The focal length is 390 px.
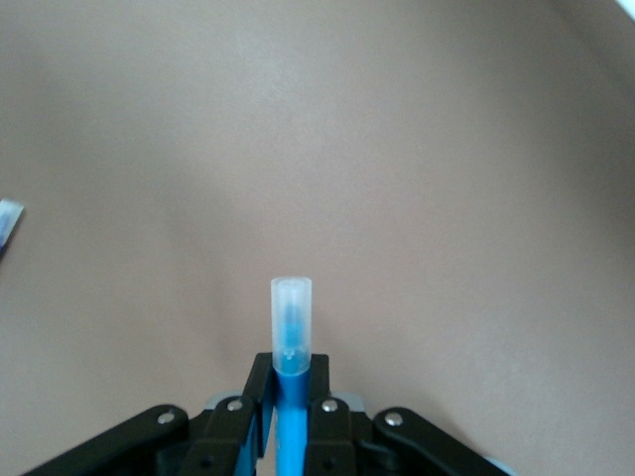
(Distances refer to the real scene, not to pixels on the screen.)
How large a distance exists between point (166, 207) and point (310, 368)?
0.220 meters

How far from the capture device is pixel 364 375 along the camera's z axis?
0.996 feet

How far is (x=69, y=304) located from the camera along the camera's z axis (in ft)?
1.034

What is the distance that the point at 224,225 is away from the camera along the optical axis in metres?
0.310

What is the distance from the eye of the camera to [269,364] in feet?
0.490

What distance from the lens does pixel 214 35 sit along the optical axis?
313mm

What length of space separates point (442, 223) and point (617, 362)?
0.567 feet

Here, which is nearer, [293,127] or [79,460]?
[79,460]

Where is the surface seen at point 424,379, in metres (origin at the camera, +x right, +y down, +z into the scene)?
(0.082, 0.110, 0.301)

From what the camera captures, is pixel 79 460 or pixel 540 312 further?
pixel 540 312

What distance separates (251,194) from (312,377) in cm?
19.9

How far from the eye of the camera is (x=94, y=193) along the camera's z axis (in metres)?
0.315

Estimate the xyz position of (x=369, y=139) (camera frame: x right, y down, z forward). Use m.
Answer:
(0.040, -0.080, 0.306)

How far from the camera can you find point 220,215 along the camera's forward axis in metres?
0.310

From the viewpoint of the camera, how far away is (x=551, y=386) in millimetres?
297

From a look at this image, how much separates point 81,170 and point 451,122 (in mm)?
305

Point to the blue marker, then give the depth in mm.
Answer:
(289, 396), 150 mm
